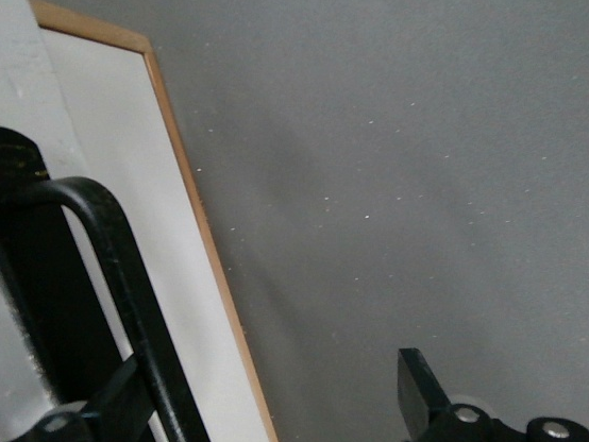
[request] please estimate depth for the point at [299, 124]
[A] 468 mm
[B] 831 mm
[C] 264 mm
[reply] [C]
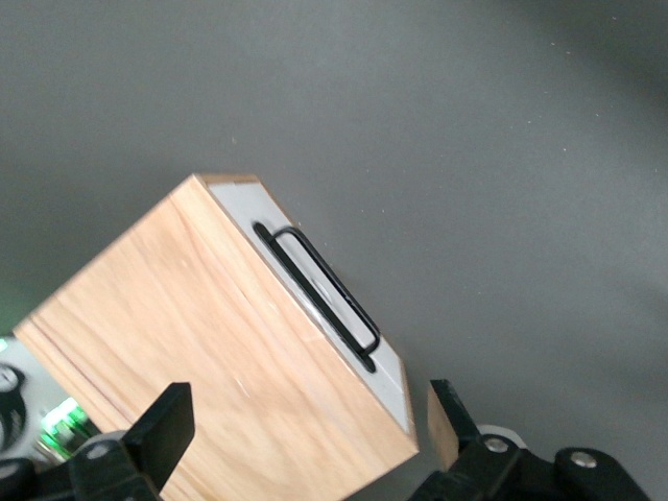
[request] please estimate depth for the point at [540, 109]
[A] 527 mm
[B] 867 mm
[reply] [A]
